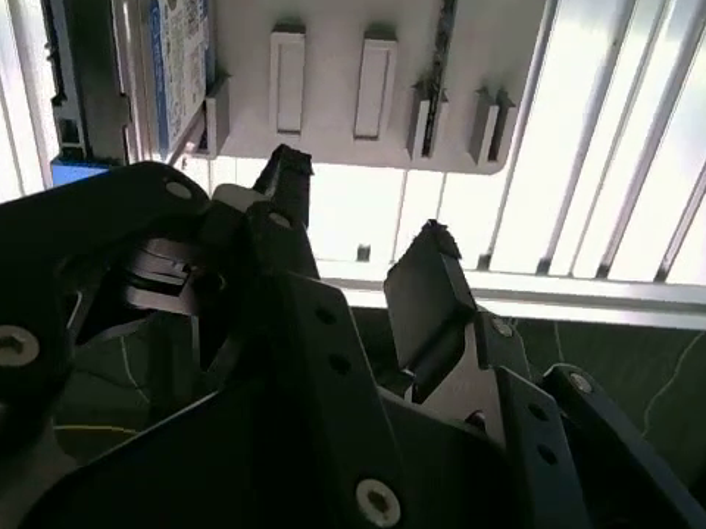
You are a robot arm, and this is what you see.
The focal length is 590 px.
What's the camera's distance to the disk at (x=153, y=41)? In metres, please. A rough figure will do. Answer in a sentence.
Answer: The disk at (x=153, y=41) is at a depth of 0.19 m.
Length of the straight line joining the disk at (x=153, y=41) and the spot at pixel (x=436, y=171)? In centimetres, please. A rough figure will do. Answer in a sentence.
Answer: Taking depth into account, the disk at (x=153, y=41) and the spot at pixel (x=436, y=171) are 20 cm apart.
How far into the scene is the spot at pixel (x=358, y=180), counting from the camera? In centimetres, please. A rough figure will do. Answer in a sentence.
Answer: Looking through the camera, the spot at pixel (x=358, y=180) is about 36 cm away.
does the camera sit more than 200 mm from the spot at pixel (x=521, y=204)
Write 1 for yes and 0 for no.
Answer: 1
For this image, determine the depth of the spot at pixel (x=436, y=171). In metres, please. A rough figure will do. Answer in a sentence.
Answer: Measured from the camera, the spot at pixel (x=436, y=171) is 0.35 m away.
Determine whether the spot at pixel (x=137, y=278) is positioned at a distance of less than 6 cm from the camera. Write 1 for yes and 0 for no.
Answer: 0
